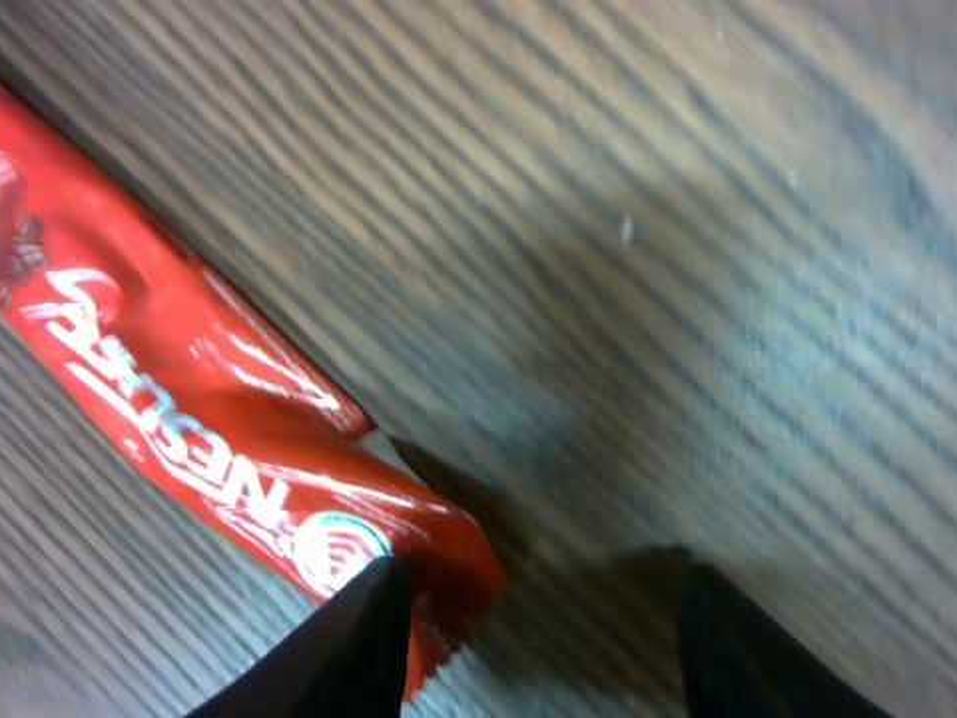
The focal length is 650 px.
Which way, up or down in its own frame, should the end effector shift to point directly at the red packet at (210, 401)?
up

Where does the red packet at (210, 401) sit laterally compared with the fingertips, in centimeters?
left 5.5 cm

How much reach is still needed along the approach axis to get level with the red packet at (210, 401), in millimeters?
~20 mm

